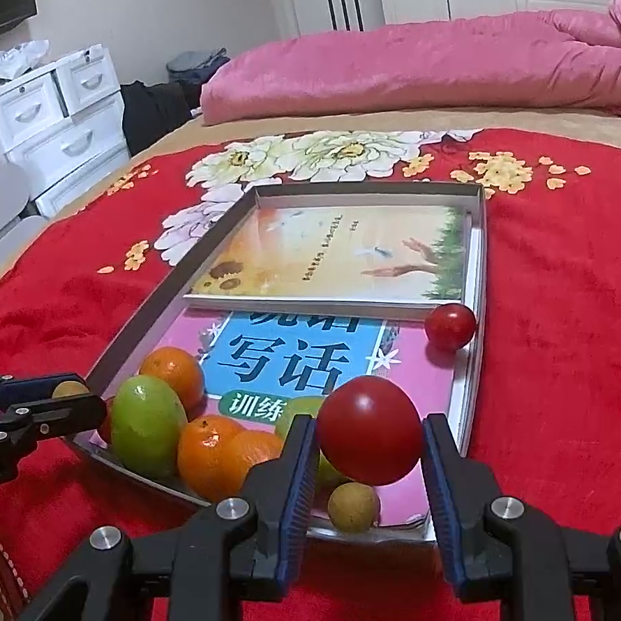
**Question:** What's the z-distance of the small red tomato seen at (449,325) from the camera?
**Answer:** 23.7 cm

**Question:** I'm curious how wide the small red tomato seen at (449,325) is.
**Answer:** 2.9 cm

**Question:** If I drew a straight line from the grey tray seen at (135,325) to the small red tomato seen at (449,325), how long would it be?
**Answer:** 21.1 cm

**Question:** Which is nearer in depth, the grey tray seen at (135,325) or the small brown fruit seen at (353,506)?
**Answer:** the small brown fruit

